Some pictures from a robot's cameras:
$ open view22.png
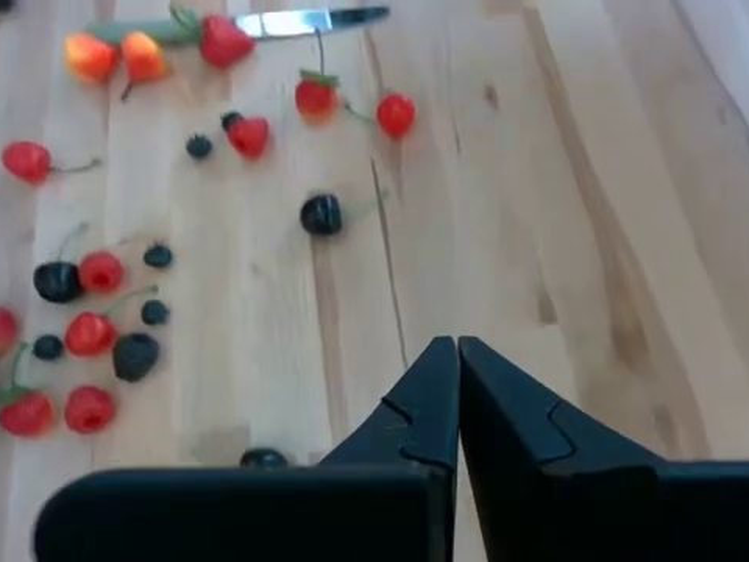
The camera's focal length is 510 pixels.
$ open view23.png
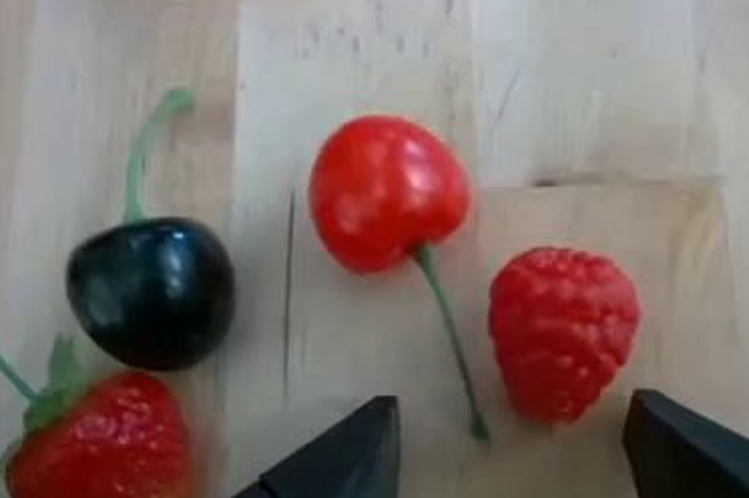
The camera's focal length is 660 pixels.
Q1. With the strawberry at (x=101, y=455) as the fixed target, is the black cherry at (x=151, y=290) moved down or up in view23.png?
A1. Down.

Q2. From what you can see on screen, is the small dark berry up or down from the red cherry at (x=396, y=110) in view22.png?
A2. Down.

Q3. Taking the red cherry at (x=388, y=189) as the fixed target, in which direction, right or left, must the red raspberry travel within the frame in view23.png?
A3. Left.

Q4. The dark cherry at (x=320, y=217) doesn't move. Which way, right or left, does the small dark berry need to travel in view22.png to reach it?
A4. Right.

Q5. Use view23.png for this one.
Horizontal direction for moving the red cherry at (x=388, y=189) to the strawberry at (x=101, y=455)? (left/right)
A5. Left.

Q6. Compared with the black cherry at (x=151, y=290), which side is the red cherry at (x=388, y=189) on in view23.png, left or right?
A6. Right.

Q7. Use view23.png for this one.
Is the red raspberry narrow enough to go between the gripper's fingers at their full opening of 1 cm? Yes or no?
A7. No.

